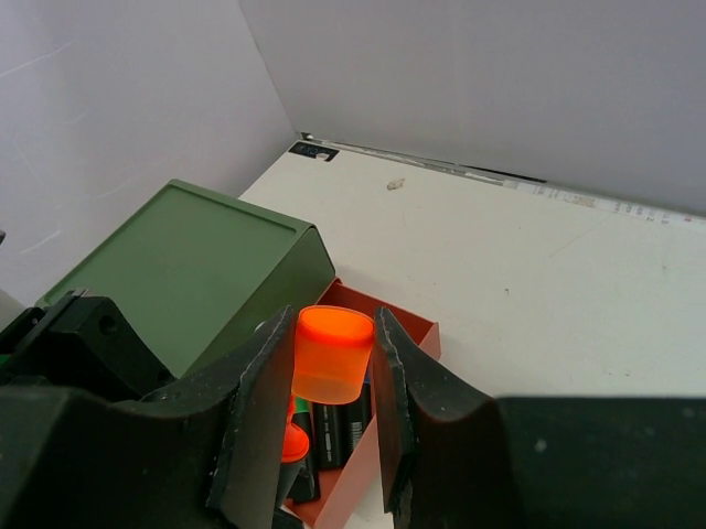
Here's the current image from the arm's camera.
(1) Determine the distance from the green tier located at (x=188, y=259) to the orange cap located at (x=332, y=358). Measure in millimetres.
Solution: around 278mm
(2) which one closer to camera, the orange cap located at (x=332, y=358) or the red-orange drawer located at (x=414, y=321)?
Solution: the orange cap
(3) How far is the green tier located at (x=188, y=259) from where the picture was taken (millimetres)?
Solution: around 375mm
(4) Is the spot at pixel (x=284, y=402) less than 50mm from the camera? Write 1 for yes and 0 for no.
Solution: 0
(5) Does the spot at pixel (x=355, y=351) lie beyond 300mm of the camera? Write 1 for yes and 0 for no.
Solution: 0
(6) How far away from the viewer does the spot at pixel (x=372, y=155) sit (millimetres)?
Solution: around 767mm
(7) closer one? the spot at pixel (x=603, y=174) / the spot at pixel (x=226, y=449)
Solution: the spot at pixel (x=226, y=449)
